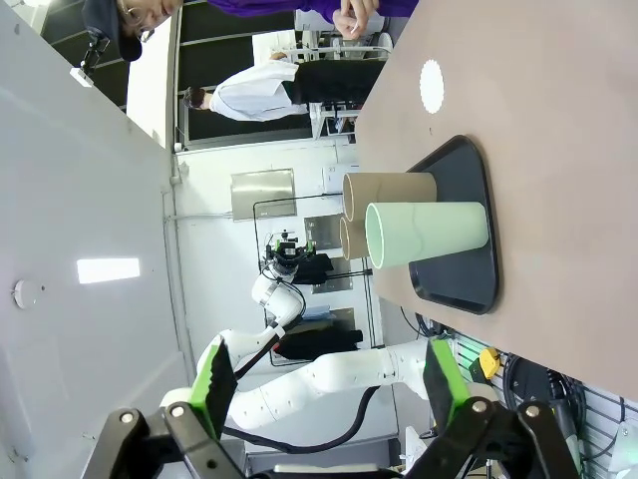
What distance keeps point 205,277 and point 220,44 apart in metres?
3.106

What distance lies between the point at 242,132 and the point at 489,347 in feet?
13.834

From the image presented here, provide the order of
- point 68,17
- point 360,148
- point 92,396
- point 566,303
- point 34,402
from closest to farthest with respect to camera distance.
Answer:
point 566,303
point 360,148
point 34,402
point 92,396
point 68,17

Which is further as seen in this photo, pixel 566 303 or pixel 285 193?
pixel 285 193

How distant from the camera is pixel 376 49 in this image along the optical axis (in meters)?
2.746

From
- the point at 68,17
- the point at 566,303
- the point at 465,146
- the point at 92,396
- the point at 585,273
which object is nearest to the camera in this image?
the point at 585,273

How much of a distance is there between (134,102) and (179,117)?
0.656m

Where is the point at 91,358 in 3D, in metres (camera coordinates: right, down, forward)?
(-1.576, 0.736, 2.019)

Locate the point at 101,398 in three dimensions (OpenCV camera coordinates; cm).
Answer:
(-154.2, 102.8, 202.2)

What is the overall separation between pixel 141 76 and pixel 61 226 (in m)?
2.950

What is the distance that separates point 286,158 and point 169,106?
5.378 ft

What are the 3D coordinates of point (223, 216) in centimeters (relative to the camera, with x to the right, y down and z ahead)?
(-119.6, -40.1, 418.9)

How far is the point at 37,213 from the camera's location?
1.603 m

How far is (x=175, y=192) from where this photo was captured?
4134 mm

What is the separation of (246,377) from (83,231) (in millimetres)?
2701

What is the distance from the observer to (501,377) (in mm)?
683

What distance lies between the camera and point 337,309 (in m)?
4.271

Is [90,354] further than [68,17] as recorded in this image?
No

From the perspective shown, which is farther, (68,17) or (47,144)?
(68,17)

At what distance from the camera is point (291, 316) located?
1.163 meters

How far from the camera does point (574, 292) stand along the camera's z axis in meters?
0.304

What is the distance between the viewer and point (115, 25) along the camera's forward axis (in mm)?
571

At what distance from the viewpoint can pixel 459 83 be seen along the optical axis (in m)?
0.474
